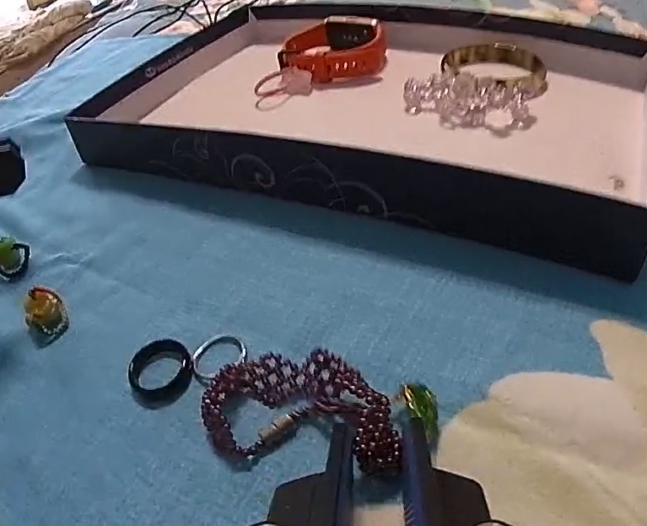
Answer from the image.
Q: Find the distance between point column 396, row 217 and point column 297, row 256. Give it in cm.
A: 4.0
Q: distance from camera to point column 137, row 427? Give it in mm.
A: 148
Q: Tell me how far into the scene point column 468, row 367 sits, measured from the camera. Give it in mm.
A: 144
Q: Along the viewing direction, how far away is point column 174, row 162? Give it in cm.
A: 24.2
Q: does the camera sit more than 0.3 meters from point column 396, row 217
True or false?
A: false
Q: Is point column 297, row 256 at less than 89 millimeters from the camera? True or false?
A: false
